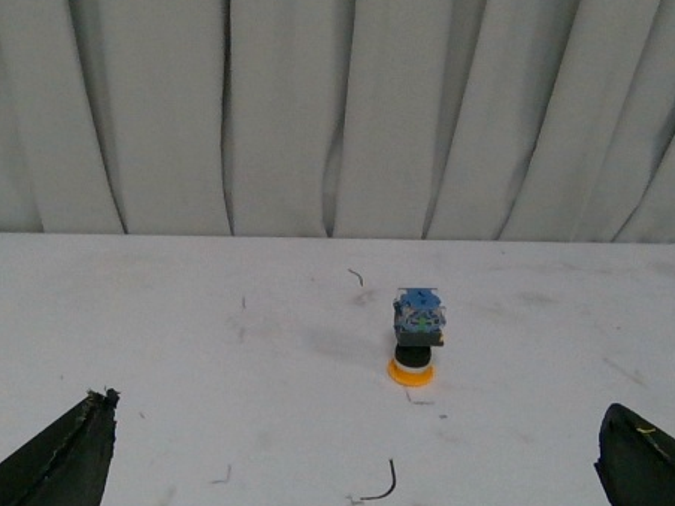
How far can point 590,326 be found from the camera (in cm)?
58.2

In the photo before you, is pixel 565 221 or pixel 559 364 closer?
pixel 559 364

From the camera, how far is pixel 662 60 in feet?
1.950

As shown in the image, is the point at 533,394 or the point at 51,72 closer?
the point at 533,394

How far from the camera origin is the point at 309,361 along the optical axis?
1.668ft

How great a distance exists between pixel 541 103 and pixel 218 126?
12.92 inches

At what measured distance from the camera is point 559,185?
26.17 inches

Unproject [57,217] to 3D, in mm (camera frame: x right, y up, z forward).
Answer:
(-320, 41, 659)

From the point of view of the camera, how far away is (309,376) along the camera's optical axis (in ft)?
1.611

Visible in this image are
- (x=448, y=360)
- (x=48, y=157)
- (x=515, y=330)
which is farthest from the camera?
(x=48, y=157)

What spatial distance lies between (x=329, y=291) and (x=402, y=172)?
15.2 centimetres

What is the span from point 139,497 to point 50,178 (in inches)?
15.34

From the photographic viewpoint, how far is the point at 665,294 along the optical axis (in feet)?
2.094

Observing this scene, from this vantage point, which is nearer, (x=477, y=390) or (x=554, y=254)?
(x=477, y=390)

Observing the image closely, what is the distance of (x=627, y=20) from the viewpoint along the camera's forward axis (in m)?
0.557

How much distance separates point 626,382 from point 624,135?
268 millimetres

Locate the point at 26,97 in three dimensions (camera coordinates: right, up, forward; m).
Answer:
(-0.304, 0.152, 0.564)

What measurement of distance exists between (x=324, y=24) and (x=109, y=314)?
0.335 metres

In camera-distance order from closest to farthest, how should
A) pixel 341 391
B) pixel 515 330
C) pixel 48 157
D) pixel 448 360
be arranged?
pixel 341 391
pixel 448 360
pixel 515 330
pixel 48 157

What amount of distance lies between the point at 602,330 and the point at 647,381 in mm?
71

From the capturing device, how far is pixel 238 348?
20.42 inches

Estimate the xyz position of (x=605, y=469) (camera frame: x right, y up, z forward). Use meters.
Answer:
(0.045, -0.036, 0.101)

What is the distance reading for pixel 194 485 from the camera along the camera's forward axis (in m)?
0.387
